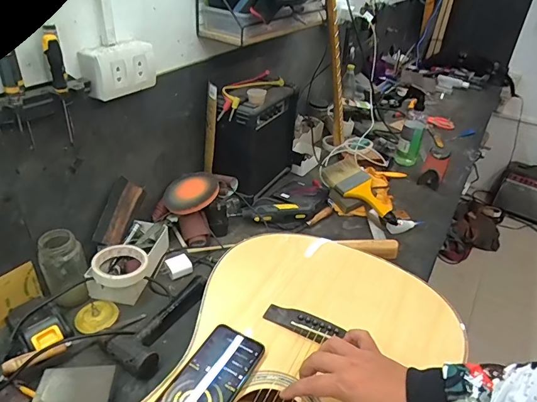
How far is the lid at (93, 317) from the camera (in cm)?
69.3
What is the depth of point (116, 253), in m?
0.70
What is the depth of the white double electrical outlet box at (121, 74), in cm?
68.8
